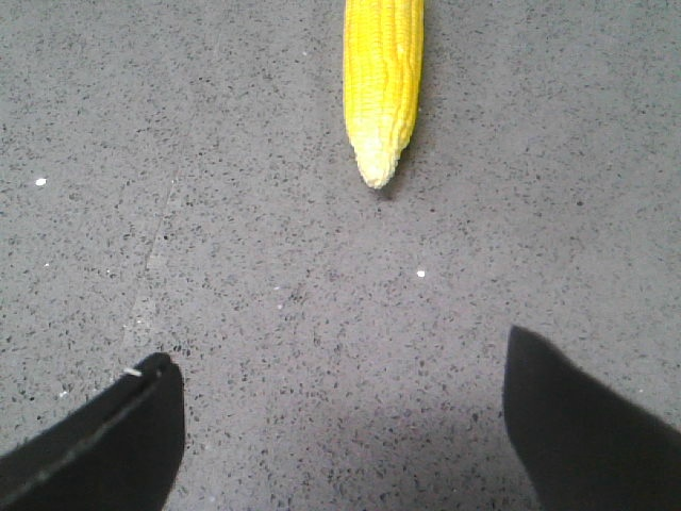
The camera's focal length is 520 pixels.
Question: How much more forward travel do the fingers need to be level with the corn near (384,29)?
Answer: 0.237 m.

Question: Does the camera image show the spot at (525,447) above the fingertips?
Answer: No.

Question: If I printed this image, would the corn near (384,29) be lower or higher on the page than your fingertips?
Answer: In the image, the corn near (384,29) appears higher than the fingertips.

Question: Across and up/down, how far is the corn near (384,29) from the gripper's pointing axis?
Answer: Shift 0.023 m to the right and 0.080 m up.

